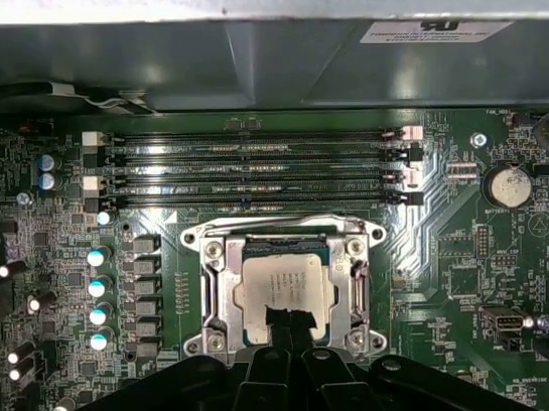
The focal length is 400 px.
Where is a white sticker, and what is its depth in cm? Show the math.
Location: (437, 30)
Opposite edges: (367, 32), (498, 31)
Span in pixels = sqrt((498 - 367)**2 + (32 - 31)**2) = 131 px
Actual span ~ 3.0 cm
Depth = focal length * actual span / span in pixels = 400 * 3.0 / 131 = 9.2 cm
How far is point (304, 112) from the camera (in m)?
0.200
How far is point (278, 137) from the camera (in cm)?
20.1
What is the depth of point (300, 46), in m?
0.104
